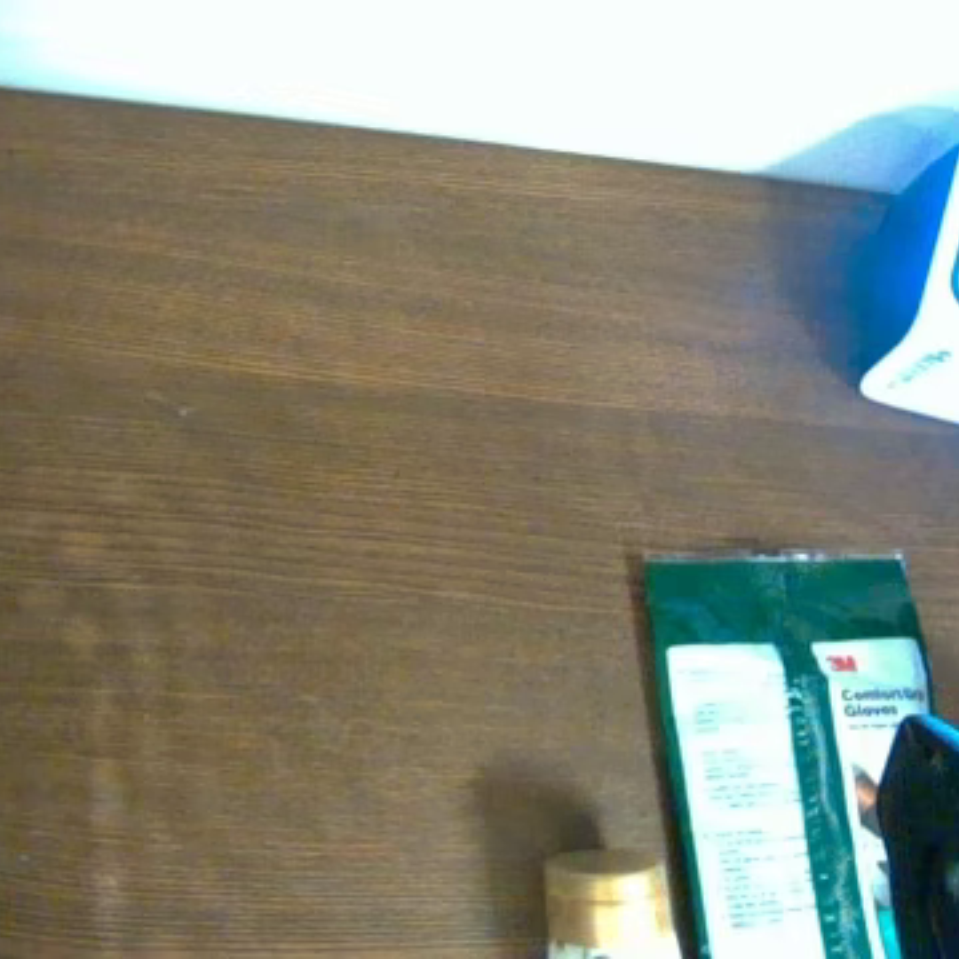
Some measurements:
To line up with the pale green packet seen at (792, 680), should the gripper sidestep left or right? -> right
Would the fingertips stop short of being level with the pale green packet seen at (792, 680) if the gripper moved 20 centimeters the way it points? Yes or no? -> Yes
